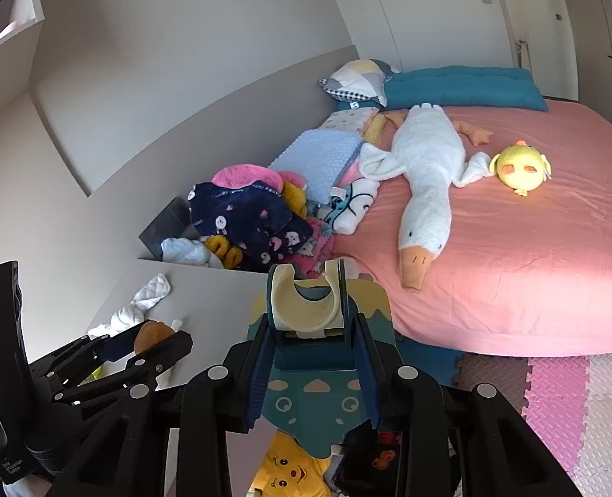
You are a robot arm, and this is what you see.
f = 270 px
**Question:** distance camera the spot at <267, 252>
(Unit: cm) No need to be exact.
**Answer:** 61 cm

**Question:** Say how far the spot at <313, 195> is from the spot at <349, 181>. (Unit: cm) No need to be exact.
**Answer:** 16 cm

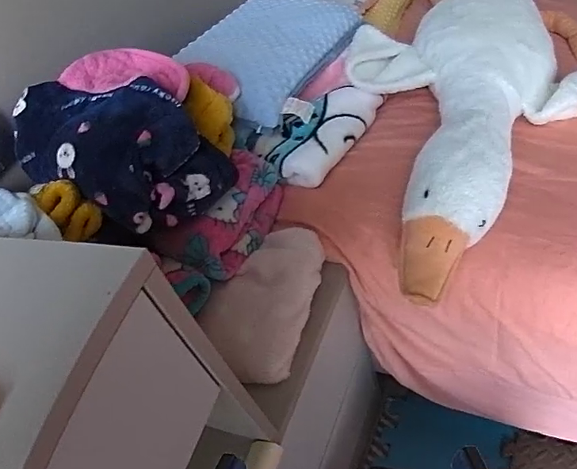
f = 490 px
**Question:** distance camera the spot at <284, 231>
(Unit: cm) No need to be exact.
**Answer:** 71 cm

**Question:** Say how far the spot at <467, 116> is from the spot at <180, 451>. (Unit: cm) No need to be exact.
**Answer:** 58 cm

